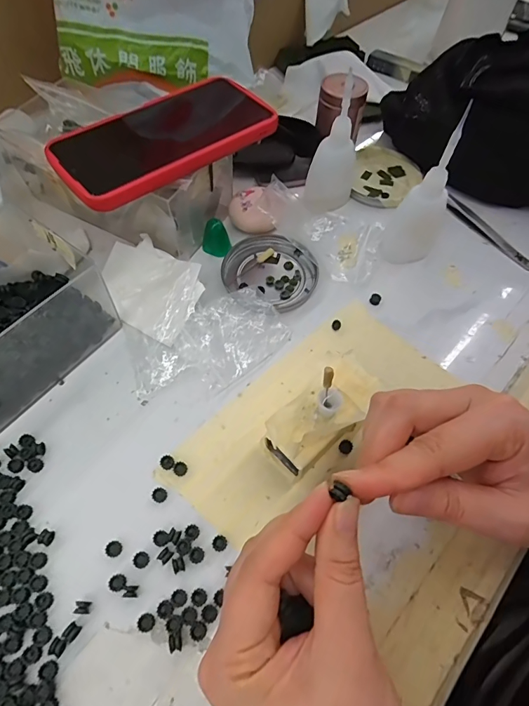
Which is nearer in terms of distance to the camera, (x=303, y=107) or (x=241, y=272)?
(x=241, y=272)

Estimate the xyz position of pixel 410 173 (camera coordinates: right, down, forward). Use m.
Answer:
(0.149, -0.182, 0.410)

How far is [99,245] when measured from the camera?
1.181 feet

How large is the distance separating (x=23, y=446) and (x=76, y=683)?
137mm

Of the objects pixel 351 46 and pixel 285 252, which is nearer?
pixel 285 252

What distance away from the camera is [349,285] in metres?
0.337

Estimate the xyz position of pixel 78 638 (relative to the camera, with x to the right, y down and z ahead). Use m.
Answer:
(-0.100, 0.154, 0.217)

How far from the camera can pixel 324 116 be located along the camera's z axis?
393 millimetres

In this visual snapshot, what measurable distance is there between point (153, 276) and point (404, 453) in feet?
0.773

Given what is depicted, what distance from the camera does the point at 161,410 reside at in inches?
11.15

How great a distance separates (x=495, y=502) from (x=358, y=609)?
3.04 inches

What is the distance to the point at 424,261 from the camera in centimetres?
35.5

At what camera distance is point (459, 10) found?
1.739 ft

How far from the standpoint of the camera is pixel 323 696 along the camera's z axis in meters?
0.143

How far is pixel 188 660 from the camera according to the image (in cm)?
21.4

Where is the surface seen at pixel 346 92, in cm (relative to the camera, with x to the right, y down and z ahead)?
(6.3, -19.8, 30.6)

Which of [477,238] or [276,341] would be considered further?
[477,238]

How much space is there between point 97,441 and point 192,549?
0.096 m

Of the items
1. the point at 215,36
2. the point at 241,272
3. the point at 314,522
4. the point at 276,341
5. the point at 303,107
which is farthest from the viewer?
the point at 303,107

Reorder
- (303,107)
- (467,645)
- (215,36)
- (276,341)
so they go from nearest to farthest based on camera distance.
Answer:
1. (467,645)
2. (276,341)
3. (215,36)
4. (303,107)

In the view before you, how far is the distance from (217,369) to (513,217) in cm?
32.6

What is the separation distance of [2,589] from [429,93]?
0.504 m

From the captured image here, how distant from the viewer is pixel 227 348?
29.9 cm
